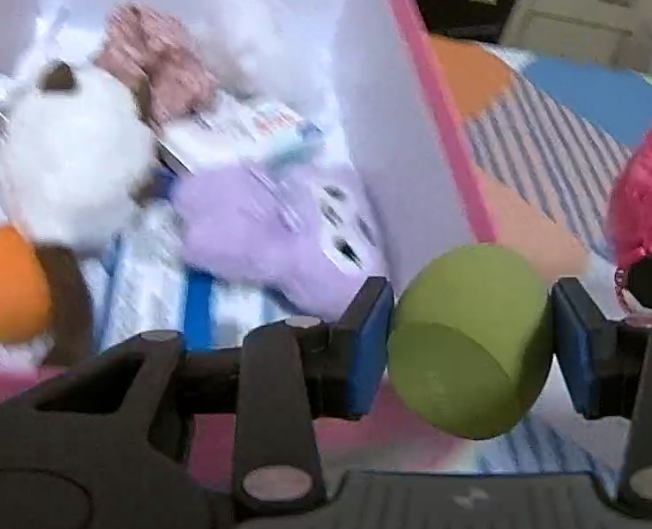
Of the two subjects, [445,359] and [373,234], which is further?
[373,234]

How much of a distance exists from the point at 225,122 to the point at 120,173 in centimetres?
8.1

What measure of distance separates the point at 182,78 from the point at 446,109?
0.146 meters

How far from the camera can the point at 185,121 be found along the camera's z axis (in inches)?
12.66

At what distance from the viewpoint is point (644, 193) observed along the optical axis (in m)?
0.171

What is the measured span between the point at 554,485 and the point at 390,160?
256 mm

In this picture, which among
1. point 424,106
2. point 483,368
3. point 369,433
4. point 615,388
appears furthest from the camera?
point 424,106

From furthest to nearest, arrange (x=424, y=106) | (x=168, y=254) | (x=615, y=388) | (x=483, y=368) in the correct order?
1. (x=168, y=254)
2. (x=424, y=106)
3. (x=483, y=368)
4. (x=615, y=388)

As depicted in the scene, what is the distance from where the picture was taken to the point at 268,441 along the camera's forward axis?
7.9 cm

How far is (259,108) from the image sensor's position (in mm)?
349

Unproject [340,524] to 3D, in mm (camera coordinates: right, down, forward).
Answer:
(0, 26, 62)

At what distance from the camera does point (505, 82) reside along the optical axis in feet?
1.517

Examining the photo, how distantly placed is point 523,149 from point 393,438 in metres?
0.272

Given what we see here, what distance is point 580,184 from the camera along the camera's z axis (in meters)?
0.410

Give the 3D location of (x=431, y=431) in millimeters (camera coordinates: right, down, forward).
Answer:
(33, 56, 214)

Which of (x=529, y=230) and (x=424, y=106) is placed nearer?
(x=424, y=106)

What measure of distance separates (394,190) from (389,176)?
0.011 metres

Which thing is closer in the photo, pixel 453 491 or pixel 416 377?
pixel 453 491

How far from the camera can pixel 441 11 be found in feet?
3.079

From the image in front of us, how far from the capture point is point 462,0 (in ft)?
3.036

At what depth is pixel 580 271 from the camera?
0.363m

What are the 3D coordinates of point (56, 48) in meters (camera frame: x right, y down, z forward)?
(-0.173, -0.124, 0.371)

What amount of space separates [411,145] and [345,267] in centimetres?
6.1
